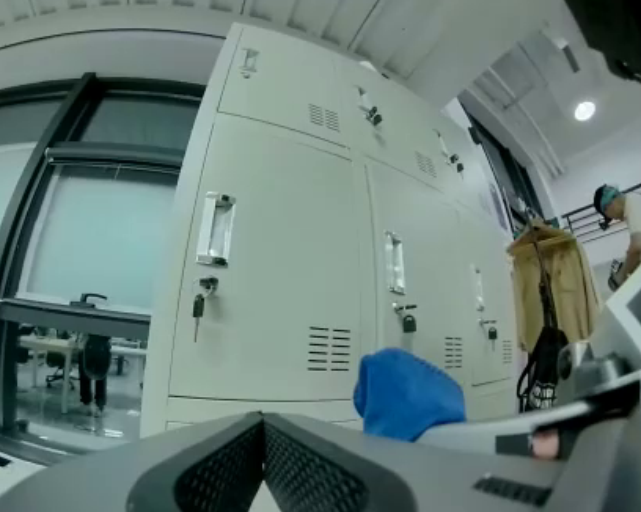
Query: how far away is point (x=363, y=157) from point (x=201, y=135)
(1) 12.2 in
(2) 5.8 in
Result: 1
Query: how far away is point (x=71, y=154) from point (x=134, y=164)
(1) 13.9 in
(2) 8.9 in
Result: 1
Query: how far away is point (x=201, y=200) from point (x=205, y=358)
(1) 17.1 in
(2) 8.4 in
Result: 2
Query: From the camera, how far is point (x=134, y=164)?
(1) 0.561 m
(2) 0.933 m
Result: 2
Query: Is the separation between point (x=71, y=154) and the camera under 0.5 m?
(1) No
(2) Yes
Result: 1
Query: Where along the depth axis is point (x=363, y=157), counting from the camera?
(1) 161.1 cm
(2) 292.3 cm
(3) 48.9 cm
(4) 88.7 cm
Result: 3
